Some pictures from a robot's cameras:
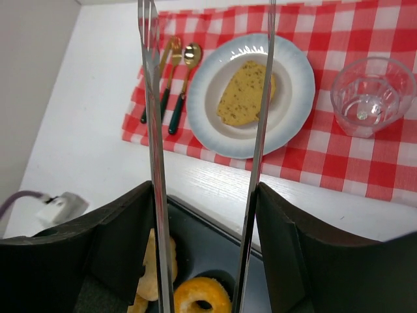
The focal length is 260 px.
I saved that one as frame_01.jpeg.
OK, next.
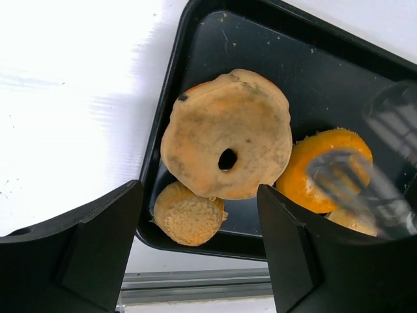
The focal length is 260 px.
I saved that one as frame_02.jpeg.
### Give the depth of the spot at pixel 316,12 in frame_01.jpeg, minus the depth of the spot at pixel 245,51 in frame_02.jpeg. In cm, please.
19.2 centimetres

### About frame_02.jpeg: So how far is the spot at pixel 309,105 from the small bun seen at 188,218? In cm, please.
about 16.0 centimetres

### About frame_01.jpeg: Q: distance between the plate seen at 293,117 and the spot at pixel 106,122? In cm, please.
about 41.6 centimetres

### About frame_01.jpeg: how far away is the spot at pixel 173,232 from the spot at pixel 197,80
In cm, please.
about 27.5 centimetres

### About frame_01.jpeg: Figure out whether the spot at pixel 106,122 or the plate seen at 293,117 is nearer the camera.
the plate seen at 293,117

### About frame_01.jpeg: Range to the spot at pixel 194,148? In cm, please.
about 45.2 centimetres

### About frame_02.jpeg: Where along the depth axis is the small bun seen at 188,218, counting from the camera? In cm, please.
about 23.1 centimetres

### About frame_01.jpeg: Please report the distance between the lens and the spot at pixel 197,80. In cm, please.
about 44.8 centimetres

